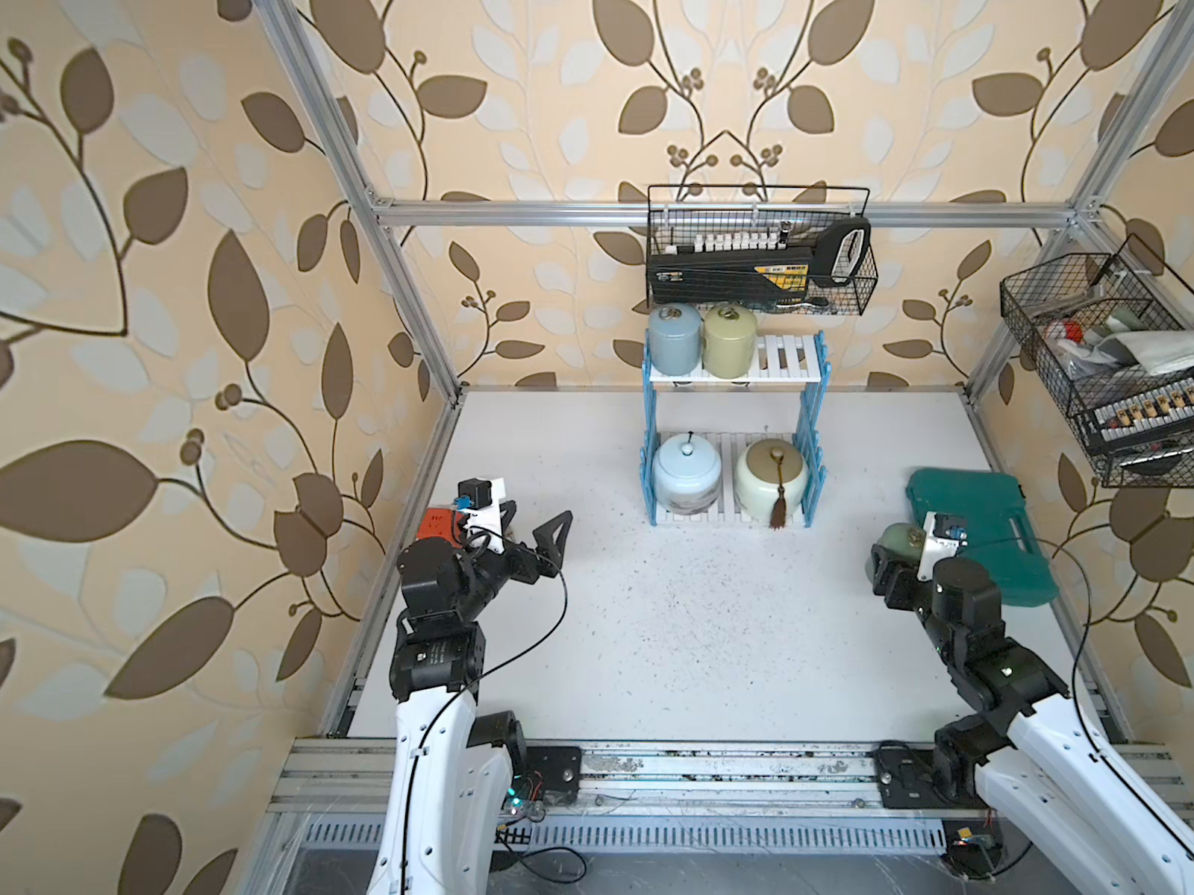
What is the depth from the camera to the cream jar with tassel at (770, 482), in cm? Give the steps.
Physical span ≈ 16.1 cm
Edge pixels: (770, 437), (770, 528)
Apparent span = 528 − 437 = 91 px
Focal length ≈ 550 px
Depth = focal length × physical span / apparent span = 550 × 16.1 / 91 = 97.3 cm
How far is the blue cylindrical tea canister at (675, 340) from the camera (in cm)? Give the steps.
Physical span ≈ 11.9 cm
Edge pixels: (675, 302), (675, 377)
Apparent span = 377 − 302 = 75 px
Depth = focal length × physical span / apparent span = 550 × 11.9 / 75 = 87.3 cm
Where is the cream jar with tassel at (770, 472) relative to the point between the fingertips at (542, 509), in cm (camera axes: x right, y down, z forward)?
34.6, -4.3, 17.3
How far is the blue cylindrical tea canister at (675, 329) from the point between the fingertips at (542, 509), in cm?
32.4
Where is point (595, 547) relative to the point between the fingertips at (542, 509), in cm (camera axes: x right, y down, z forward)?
4.0, 9.6, 22.8
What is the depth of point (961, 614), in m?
0.608
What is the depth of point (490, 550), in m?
0.667
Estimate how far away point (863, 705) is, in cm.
83.6
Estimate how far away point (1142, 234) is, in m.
0.796
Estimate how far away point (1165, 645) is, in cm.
78.3
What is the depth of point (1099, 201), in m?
0.894
